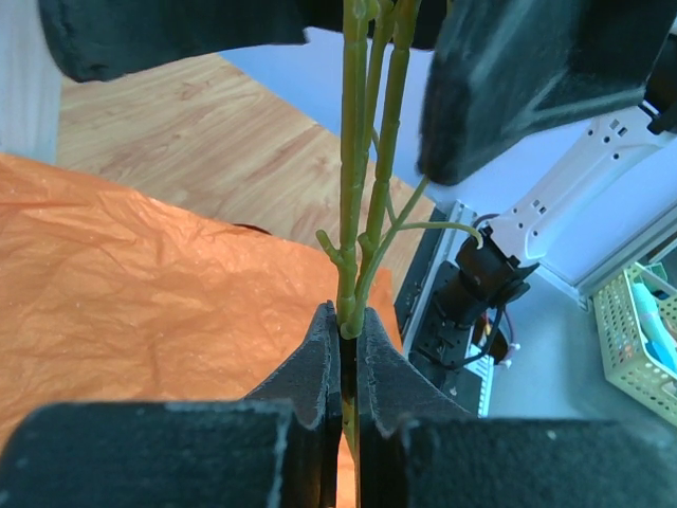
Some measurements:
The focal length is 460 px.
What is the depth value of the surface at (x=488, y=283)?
Around 0.546 meters.
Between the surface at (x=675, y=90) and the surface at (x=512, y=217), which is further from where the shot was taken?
The surface at (x=512, y=217) sits farther back.
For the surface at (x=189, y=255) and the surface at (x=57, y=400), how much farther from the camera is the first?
Around 0.141 meters, I think.
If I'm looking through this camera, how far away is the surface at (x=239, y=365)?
Somewhere near 0.441 meters.
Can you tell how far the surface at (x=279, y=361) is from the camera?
Around 0.464 meters.
